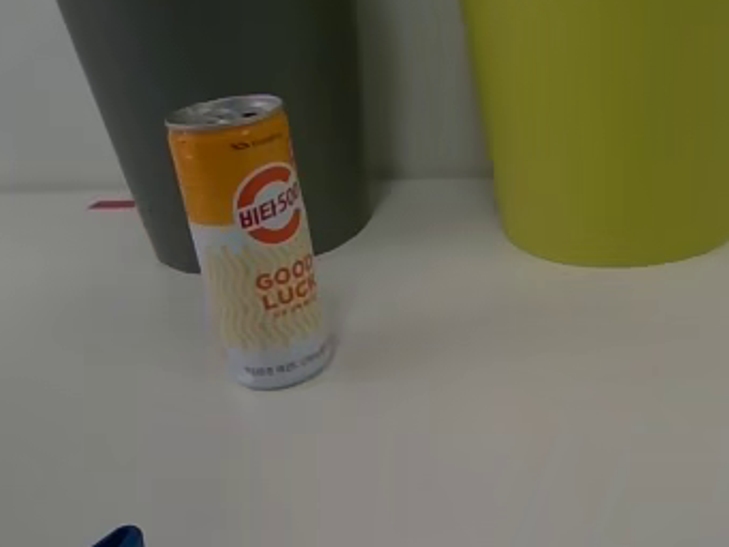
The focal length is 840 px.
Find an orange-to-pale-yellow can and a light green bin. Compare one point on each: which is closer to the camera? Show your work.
Orange-to-pale-yellow can: pixel (257, 238), depth: about 37.3 cm
Light green bin: pixel (621, 37), depth: about 43.3 cm
Depths: 37.3 < 43.3
Answer: orange-to-pale-yellow can
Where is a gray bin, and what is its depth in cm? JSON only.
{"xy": [212, 58], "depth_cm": 48.5}
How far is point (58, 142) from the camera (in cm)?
75.3
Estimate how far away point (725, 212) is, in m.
0.507
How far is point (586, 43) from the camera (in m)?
0.438
